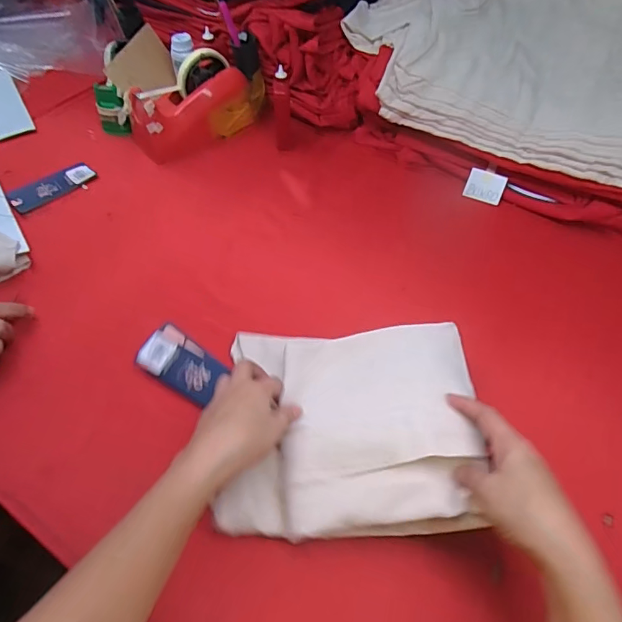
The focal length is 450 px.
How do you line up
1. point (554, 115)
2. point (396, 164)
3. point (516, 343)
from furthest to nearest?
1. point (396, 164)
2. point (554, 115)
3. point (516, 343)

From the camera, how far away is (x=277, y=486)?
416mm

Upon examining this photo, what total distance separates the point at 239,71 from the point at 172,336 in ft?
1.496

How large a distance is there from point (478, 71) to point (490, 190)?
0.166 metres

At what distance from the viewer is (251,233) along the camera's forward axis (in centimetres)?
62.7

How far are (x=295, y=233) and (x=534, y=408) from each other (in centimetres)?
37.2

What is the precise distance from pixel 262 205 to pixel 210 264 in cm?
13.0

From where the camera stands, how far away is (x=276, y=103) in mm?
679

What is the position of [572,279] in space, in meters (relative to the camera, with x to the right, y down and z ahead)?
(0.349, -0.042, 0.604)

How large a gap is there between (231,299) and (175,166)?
283mm

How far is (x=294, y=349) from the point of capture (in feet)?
1.594

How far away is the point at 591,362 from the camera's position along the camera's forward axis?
0.547m

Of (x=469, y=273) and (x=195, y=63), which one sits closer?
(x=469, y=273)

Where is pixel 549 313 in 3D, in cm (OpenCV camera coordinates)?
(30.4, 0.4, 57.7)

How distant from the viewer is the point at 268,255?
0.613 metres

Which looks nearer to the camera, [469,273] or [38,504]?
[38,504]

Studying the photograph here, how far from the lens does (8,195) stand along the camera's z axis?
0.640m

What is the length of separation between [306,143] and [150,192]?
0.844 ft

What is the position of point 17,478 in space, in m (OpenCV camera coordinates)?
(-0.284, 0.162, 0.439)

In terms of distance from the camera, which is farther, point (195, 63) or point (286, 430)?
point (195, 63)

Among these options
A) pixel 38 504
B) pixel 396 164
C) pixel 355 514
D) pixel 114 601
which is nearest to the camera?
pixel 114 601

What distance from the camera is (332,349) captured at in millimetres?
486

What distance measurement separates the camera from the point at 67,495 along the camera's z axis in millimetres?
438
